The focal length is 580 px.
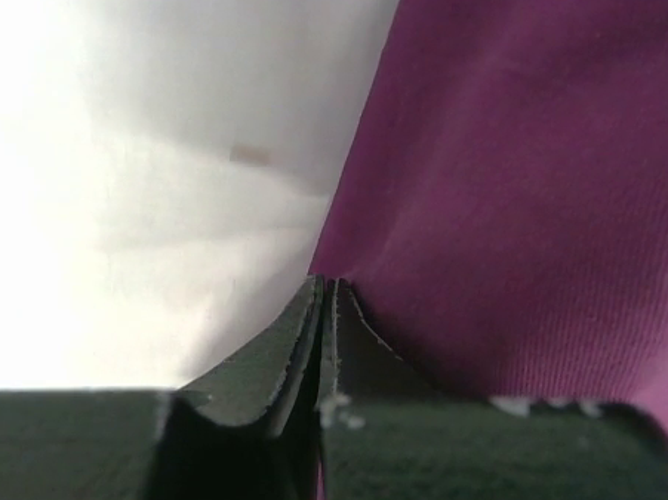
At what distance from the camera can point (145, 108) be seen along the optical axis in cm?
12.8

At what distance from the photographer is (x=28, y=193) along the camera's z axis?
0.466 ft

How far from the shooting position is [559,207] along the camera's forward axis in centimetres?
10.1

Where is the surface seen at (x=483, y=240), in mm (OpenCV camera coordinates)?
(28, -2, 109)

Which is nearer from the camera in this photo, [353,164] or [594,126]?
[594,126]

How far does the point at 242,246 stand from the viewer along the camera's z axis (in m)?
0.174

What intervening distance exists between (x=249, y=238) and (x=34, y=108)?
6.8cm

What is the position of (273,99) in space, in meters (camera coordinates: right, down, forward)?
(-0.014, -0.034, 0.132)

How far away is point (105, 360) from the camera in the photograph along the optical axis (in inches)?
8.46

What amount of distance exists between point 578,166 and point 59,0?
9.8 centimetres

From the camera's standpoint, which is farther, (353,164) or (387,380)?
(353,164)

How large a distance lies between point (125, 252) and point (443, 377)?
0.101 m

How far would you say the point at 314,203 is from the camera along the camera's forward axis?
0.164 meters

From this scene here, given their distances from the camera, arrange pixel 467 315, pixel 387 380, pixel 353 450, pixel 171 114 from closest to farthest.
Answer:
pixel 353 450 < pixel 387 380 < pixel 467 315 < pixel 171 114

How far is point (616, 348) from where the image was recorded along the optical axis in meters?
0.097

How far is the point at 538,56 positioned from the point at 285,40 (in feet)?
0.168

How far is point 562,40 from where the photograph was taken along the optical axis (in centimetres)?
10.2

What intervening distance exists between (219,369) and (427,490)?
0.205ft

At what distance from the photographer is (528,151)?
4.13 inches

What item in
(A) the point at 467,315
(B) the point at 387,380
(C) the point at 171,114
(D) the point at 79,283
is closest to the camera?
(B) the point at 387,380

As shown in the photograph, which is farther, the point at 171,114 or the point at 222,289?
the point at 222,289

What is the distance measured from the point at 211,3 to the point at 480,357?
84mm

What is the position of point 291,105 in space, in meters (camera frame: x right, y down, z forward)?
(-0.010, -0.034, 0.135)
